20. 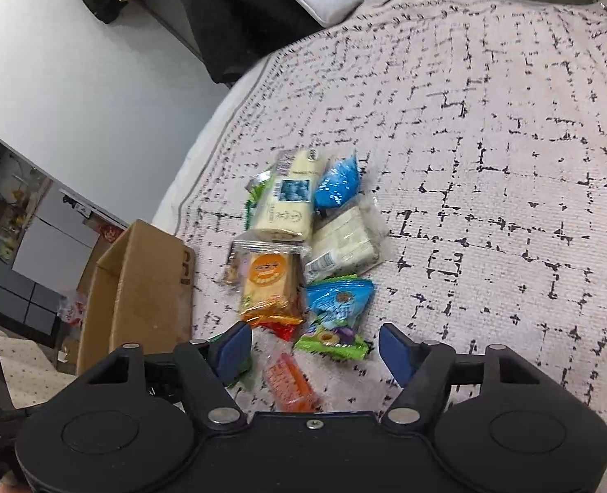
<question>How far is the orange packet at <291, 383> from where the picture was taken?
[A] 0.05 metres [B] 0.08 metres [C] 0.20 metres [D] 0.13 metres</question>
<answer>C</answer>
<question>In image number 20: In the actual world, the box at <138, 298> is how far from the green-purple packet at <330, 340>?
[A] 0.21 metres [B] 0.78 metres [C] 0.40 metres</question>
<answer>A</answer>
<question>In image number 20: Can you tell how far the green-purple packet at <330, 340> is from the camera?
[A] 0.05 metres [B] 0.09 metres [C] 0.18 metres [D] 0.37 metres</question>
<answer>C</answer>
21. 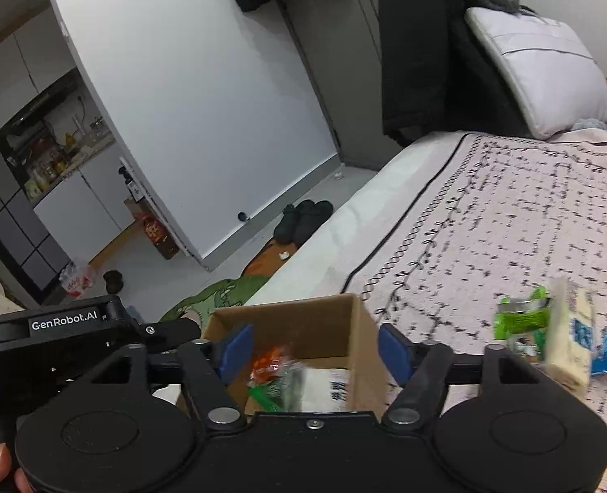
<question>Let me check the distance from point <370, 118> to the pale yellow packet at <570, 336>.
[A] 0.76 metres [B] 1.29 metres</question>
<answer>B</answer>
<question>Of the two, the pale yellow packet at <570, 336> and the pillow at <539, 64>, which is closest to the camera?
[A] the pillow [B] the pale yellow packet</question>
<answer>B</answer>
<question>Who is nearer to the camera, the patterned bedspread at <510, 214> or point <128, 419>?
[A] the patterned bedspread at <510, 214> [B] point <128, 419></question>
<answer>B</answer>
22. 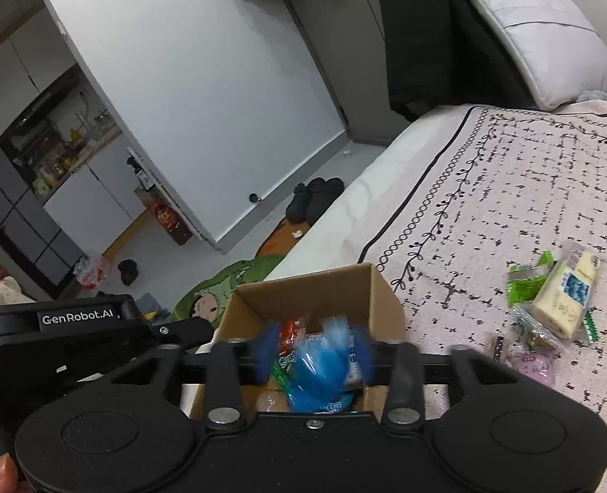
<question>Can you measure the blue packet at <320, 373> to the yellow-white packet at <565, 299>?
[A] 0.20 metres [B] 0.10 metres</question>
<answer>A</answer>
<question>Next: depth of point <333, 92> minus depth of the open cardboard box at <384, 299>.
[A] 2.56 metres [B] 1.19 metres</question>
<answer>B</answer>
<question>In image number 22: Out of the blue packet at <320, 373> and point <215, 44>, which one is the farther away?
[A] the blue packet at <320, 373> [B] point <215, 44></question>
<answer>B</answer>
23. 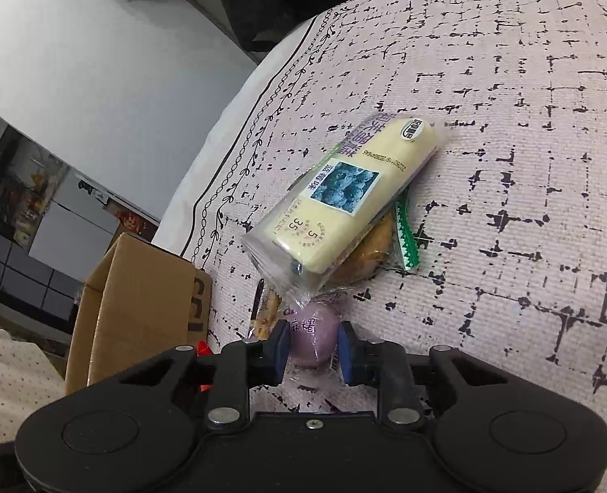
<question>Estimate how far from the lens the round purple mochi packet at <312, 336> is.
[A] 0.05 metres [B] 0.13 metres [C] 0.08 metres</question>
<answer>B</answer>
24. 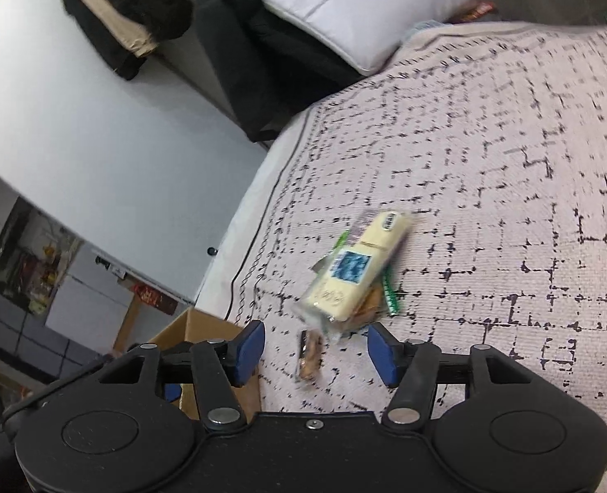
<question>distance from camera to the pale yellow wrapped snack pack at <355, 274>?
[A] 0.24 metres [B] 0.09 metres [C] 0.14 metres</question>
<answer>A</answer>
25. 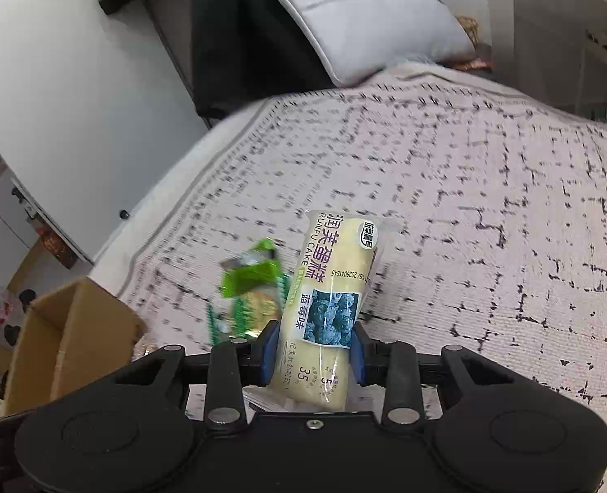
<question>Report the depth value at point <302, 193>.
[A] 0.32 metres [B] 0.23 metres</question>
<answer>A</answer>
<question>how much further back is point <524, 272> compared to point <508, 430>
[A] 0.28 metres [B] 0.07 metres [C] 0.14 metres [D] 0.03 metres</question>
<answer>C</answer>
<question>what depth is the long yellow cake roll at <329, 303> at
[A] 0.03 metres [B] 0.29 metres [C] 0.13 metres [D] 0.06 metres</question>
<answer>C</answer>
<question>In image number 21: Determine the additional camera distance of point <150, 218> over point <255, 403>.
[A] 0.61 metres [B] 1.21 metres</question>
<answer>B</answer>
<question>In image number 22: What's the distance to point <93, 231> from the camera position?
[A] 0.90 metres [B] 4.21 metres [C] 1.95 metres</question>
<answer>C</answer>
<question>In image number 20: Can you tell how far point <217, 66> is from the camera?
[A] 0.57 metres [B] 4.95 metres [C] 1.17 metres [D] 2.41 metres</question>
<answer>A</answer>
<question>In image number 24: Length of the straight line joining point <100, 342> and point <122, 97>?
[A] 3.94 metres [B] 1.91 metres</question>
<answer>B</answer>
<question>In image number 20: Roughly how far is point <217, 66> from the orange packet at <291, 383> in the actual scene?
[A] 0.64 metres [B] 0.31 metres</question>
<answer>A</answer>
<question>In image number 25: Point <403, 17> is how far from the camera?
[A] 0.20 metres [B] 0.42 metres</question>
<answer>B</answer>
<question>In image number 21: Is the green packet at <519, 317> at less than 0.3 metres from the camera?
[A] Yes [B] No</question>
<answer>A</answer>
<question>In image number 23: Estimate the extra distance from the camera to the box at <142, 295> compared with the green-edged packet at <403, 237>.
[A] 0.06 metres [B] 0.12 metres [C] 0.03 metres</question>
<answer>A</answer>
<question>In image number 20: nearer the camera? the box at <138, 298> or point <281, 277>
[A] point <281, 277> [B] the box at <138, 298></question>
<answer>A</answer>
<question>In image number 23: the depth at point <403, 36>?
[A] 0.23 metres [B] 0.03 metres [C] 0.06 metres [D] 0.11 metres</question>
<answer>A</answer>
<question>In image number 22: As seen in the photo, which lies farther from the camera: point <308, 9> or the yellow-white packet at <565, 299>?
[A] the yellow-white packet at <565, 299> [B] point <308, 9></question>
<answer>B</answer>
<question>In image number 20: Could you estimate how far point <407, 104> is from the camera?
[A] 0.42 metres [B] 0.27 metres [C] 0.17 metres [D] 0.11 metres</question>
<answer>B</answer>
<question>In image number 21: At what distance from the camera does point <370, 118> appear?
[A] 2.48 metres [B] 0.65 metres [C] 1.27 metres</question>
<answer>C</answer>
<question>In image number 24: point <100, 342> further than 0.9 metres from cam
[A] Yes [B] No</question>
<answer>A</answer>
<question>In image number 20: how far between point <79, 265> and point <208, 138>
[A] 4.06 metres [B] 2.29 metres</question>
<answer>B</answer>
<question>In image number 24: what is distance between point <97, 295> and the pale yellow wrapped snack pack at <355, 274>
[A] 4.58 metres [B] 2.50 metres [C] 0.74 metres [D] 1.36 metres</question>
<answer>B</answer>
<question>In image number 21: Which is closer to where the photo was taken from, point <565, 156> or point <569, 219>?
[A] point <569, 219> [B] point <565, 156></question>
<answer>A</answer>
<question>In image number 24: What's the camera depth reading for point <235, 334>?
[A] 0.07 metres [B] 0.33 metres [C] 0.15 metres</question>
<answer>B</answer>
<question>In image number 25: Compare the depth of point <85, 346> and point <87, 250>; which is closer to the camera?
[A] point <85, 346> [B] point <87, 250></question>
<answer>A</answer>
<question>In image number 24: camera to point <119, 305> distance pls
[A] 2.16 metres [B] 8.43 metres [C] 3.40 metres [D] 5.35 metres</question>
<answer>A</answer>
